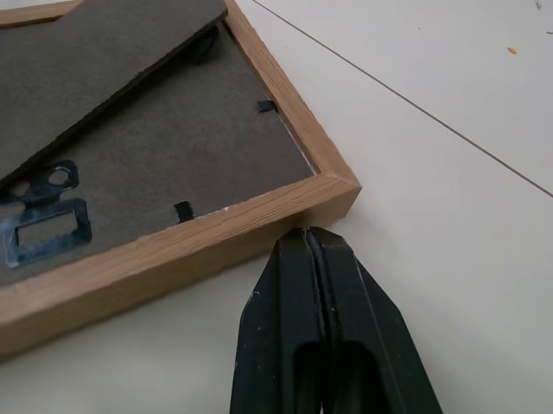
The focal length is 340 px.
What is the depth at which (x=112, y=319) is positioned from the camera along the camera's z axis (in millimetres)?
95

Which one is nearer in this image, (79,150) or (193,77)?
(79,150)

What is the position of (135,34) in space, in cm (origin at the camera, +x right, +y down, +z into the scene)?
(-4.9, -6.2, 12.1)

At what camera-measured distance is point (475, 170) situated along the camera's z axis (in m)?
0.14

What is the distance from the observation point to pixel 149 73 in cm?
11.8

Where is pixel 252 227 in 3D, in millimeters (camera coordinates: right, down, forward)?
(-5, 5, 87)

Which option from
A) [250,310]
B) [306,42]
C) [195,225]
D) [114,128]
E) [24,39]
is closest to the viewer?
[250,310]

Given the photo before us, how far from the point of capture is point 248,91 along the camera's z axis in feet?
0.41

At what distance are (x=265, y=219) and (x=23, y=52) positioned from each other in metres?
0.10

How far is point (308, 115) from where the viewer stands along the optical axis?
0.12 metres

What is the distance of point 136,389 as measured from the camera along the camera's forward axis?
8.8 centimetres

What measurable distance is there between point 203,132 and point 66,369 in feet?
0.26

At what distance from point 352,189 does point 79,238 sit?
0.246 ft

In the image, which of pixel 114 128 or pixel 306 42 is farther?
pixel 306 42

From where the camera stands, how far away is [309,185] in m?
0.10

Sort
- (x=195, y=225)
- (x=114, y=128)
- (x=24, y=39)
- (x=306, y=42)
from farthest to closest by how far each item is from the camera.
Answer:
(x=306, y=42) → (x=24, y=39) → (x=114, y=128) → (x=195, y=225)

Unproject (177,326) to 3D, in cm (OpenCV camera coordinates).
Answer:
(-2.8, 3.5, 9.9)

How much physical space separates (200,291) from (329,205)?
0.146 feet

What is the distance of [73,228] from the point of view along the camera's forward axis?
9.1cm

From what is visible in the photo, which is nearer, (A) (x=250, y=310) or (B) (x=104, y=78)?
(A) (x=250, y=310)

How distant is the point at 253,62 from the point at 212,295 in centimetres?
8.7

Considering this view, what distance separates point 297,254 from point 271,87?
0.237ft

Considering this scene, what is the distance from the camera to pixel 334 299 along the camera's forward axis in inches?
2.48
